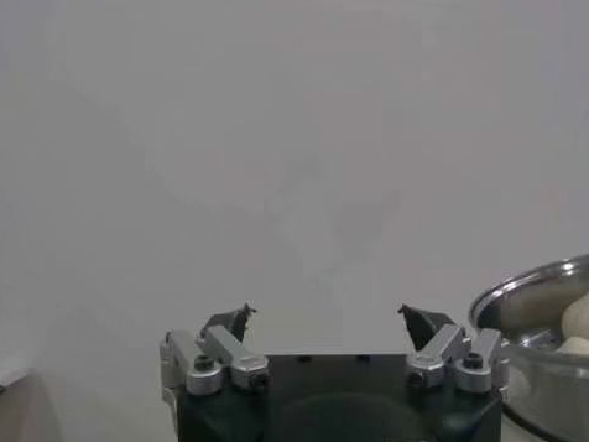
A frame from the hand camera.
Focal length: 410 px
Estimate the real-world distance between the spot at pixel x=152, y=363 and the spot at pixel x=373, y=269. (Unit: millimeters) 396 millimeters
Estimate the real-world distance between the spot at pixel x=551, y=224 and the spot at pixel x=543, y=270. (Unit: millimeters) 204 millimeters
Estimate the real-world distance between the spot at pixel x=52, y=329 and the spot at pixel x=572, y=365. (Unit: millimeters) 725 millimeters
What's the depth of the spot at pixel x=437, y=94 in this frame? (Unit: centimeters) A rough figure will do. 62 centimeters
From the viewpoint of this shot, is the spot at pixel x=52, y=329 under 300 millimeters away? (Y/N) N
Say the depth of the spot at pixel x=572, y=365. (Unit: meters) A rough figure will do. 0.28 meters
